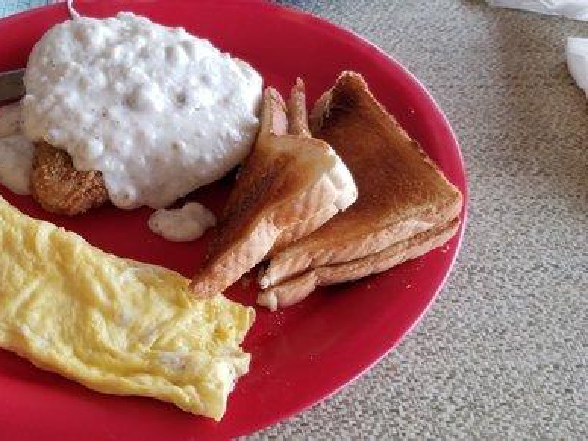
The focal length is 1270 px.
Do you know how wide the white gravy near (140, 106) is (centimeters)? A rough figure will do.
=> 11 cm
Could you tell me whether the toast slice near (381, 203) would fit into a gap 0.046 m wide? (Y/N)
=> N
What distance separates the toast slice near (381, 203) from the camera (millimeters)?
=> The camera is 573 mm from the toast slice near (381, 203).
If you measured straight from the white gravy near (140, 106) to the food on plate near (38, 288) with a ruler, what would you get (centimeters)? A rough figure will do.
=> Approximately 10 cm.
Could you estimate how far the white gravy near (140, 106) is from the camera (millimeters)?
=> It's roughly 595 mm from the lens.
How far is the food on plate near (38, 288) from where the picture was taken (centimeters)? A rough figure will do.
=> Estimated at 55 cm.
